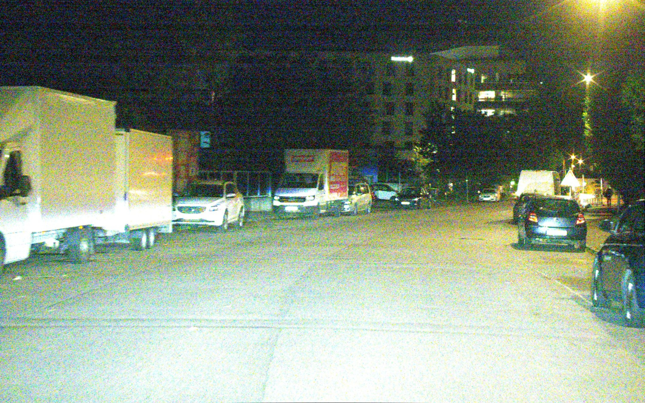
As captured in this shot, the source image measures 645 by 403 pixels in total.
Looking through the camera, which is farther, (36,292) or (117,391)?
(36,292)

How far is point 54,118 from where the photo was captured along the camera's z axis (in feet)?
64.3

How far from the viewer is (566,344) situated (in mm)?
11965

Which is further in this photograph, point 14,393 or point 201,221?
point 201,221

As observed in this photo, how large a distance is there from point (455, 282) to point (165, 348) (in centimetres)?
923

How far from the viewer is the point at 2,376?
30.2 ft

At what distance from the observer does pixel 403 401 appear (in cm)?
834

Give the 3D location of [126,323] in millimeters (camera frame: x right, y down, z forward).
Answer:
(-2188, 1410, 12961)

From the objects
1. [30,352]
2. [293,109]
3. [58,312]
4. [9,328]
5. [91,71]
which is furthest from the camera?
[293,109]

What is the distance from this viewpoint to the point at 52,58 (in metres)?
32.2

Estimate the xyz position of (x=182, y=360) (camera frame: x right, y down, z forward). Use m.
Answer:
(-1.21, 1.43, 10.13)

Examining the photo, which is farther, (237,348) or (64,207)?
(64,207)

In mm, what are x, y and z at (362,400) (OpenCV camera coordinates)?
(306, 1478, 8409)

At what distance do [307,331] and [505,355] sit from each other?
2.22 meters

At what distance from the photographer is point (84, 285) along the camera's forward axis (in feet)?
57.1

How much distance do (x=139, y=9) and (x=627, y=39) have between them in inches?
1211

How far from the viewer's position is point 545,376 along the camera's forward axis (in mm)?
9870

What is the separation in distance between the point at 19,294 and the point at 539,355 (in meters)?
7.98

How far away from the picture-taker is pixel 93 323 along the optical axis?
1302 cm

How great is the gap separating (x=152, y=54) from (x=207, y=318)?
72.9 feet

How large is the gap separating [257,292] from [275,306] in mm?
2107

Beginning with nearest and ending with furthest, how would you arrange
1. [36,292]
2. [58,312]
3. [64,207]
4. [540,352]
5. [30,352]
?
[30,352], [540,352], [58,312], [36,292], [64,207]

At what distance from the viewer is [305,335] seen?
12.0 meters
